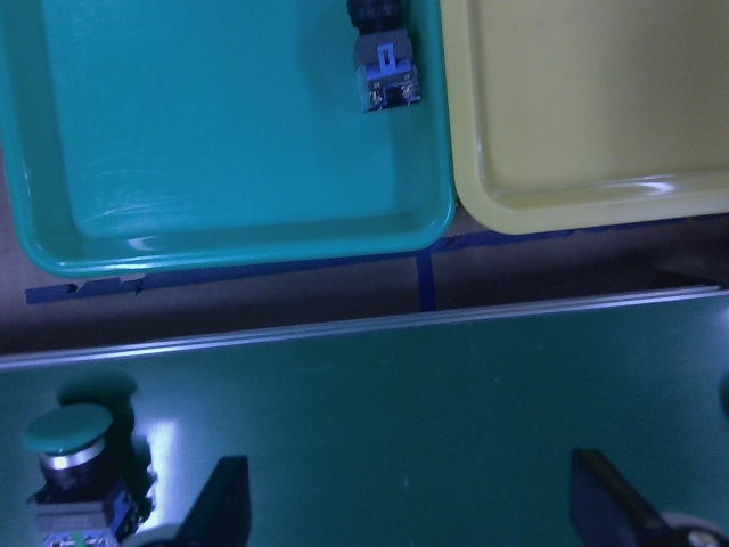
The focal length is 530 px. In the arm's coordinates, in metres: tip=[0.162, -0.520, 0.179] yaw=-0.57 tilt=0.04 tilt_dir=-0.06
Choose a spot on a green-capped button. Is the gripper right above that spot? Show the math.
Green-capped button: at (64, 430)
Where the gripper would land: (382, 371)
Error right in the picture ≈ -0.156 m
Error up in the picture ≈ -0.023 m
Picture right, in the arm's axes = (cos(yaw), sin(yaw)) = (cos(-0.57), sin(-0.57)) = (0.842, -0.540)
Picture up, in the arm's axes = (-sin(yaw), cos(yaw)) = (0.540, 0.842)
Move = error right × picture right + error up × picture up = -0.156 × (0.842, -0.540) + (-0.023) × (0.540, 0.842) = (-0.144, 0.065) m
Goal = tip + move = (0.162, -0.520) + (-0.144, 0.065) = (0.018, -0.455) m
Length of the move = √((-0.144)² + 0.065²) = 0.158 m
Lined up (within 0.02 m)? 0.158 ≥ 0.02, so no
